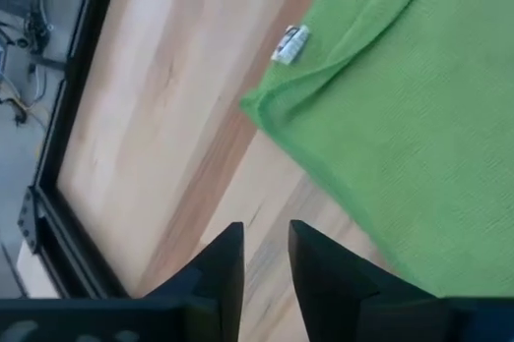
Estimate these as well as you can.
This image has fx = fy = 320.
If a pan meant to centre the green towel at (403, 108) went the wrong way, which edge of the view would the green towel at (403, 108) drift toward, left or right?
Right.

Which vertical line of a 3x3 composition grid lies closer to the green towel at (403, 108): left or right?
Right.

